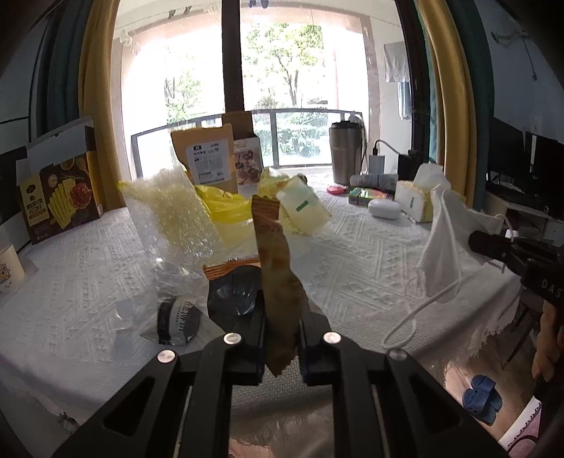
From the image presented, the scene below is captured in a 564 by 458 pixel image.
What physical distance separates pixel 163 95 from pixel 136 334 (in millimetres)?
2511

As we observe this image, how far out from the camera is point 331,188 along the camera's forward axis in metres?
0.49

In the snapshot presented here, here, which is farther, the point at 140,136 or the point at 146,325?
the point at 140,136

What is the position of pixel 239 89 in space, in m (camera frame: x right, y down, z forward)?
(-0.140, -0.536, 0.628)

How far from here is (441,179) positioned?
0.33 metres

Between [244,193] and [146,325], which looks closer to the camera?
[146,325]

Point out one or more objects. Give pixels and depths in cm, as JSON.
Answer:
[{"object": "white tablecloth", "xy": [352, 261], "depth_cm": 24.6}, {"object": "pale packet", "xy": [302, 208], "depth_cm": 28.8}, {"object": "orange snack wrapper", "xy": [279, 278], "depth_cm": 9.2}, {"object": "yellow bag", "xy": [226, 208], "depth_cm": 27.4}, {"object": "black wrapper", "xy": [180, 319], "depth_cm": 15.6}]

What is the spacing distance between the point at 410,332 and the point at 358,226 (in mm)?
204

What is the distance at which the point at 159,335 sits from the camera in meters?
0.15

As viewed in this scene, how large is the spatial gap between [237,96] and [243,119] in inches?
7.36

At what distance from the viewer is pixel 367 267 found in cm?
23.2

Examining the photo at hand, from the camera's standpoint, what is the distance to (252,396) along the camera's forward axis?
4.66 inches

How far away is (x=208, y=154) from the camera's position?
1.460ft

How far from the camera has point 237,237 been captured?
0.857 ft

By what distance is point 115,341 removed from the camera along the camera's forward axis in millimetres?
151

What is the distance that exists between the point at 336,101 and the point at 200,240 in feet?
8.60

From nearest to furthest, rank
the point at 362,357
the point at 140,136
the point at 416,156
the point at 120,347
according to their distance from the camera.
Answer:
the point at 362,357 < the point at 120,347 < the point at 416,156 < the point at 140,136

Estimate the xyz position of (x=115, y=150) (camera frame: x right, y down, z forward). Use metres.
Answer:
(-0.547, -0.302, 0.526)
